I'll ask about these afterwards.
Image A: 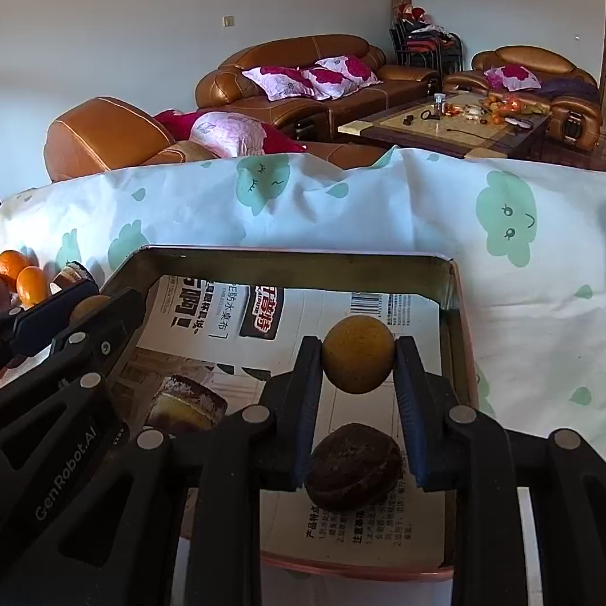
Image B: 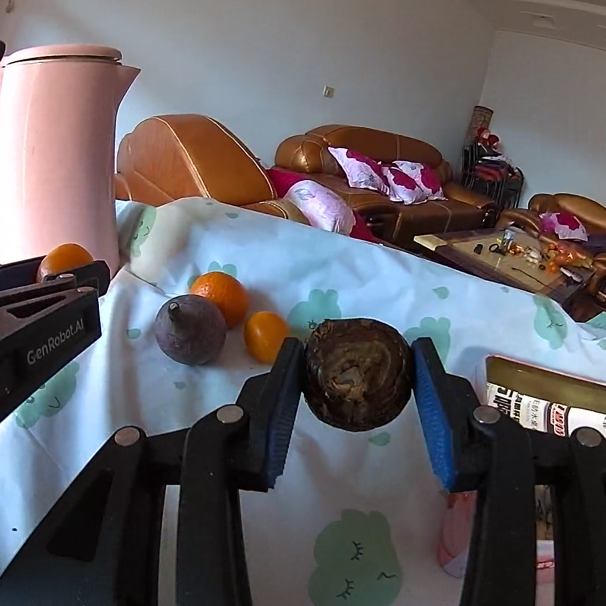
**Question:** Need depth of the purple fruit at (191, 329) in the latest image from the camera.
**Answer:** Around 20.4 centimetres.

